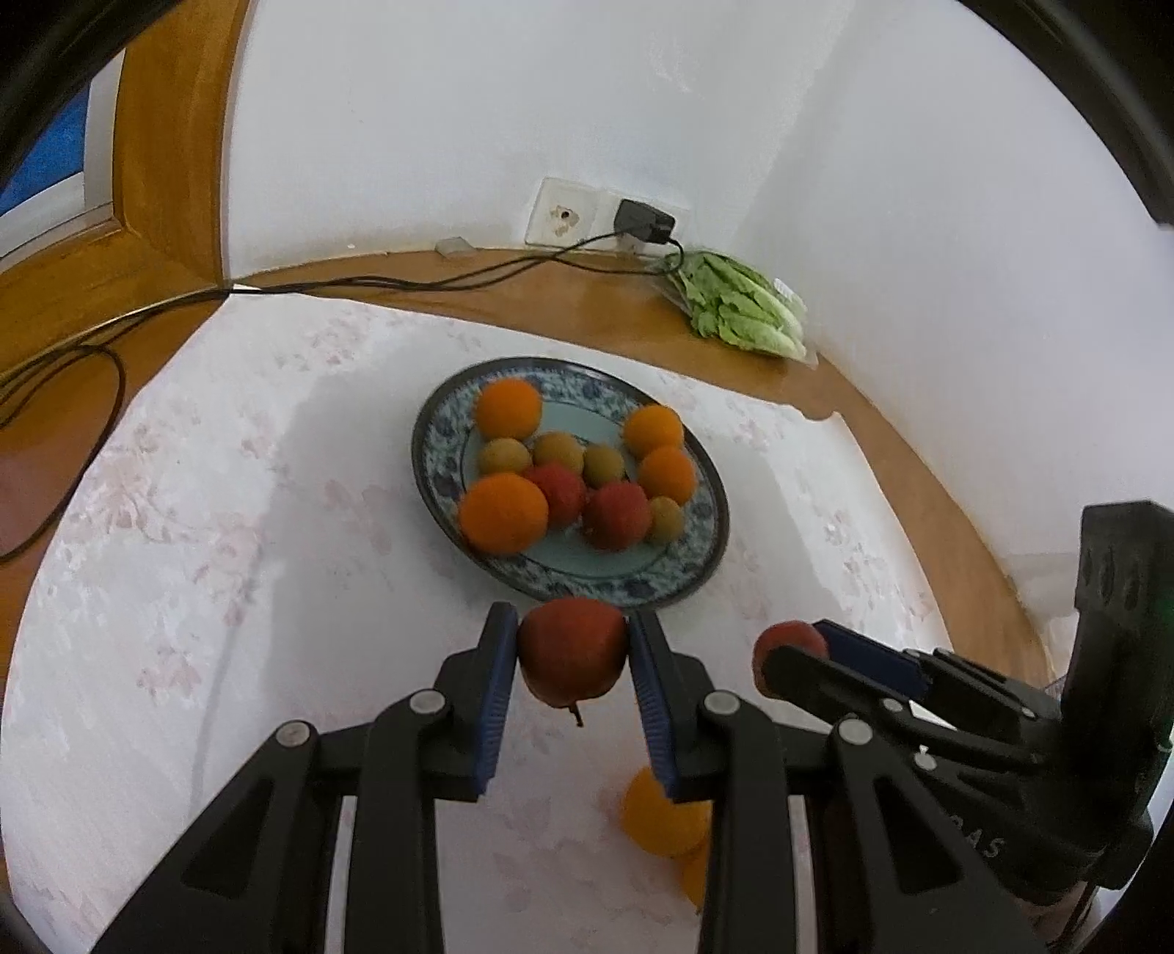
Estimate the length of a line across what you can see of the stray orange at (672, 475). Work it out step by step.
True size ≈ 3.2 cm
Opposite edges: (639, 468), (696, 480)
Apparent size = sqrt((696 - 639)^2 + (480 - 468)^2) = 58 px
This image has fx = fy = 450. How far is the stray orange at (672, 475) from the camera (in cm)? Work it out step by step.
Distance = focal length * true size / apparent size = 450 * 3.2 / 58 = 24.8 cm
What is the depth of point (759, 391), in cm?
42.6
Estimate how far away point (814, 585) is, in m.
0.26
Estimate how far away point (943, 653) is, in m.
0.14
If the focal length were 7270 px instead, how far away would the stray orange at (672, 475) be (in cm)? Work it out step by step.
Distance = focal length * true size / apparent size = 7270 * 3.2 / 58 = 401.1 cm
